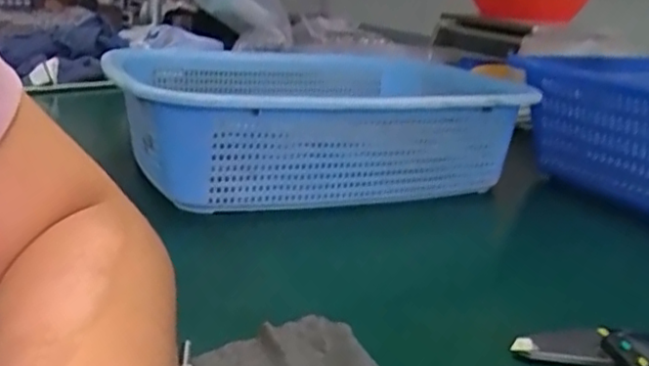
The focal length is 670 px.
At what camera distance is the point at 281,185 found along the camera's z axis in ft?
1.55

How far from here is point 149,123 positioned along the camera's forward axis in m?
0.46

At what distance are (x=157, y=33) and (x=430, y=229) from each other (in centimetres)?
63.2

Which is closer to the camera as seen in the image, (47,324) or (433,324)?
(47,324)

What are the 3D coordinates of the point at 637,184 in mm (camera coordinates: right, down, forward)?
(249, 1, 530)

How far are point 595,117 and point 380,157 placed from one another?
166 millimetres

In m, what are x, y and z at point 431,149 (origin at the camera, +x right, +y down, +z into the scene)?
(0.082, -0.026, 0.509)

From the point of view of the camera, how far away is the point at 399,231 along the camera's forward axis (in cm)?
55.7

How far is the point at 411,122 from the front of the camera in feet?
1.59

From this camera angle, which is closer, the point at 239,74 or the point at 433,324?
the point at 433,324

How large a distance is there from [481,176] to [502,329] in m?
0.13

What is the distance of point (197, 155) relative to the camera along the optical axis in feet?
1.44

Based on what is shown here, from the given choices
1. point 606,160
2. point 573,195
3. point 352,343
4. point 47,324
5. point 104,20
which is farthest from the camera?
point 104,20

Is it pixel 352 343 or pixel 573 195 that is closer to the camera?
pixel 352 343

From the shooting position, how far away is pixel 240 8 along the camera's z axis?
1.14m

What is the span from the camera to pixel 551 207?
2.069 feet

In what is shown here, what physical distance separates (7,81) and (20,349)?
0.10 metres

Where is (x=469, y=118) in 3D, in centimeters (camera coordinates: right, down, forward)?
(11.0, -4.8, 50.4)

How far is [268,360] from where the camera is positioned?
298mm

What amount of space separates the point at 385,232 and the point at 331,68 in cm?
17.2

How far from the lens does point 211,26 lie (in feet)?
4.12

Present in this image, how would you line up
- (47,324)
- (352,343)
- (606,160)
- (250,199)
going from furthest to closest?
(606,160) > (250,199) > (352,343) > (47,324)

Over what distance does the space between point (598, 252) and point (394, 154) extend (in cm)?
23.9
